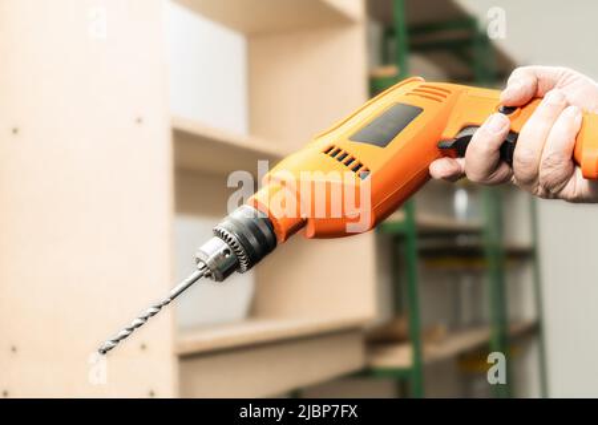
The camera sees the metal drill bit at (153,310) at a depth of 36 inches.
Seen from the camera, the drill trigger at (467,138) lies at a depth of 42 inches.
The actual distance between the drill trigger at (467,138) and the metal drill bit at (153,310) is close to 13 inches.
